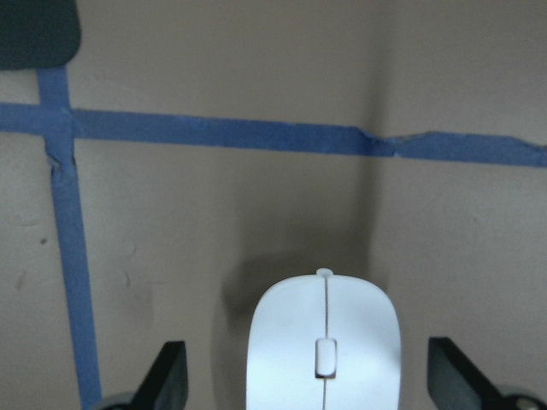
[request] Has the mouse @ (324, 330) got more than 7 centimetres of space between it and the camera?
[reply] Yes.
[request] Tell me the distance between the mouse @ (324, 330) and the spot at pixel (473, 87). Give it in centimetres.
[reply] About 10 centimetres.
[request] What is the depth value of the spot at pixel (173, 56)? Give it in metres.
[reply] About 0.13 metres.
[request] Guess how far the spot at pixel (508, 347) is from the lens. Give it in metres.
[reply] About 0.17 metres.
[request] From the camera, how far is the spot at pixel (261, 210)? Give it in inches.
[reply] About 6 inches.
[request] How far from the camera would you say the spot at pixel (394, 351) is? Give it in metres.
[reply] About 0.14 metres.
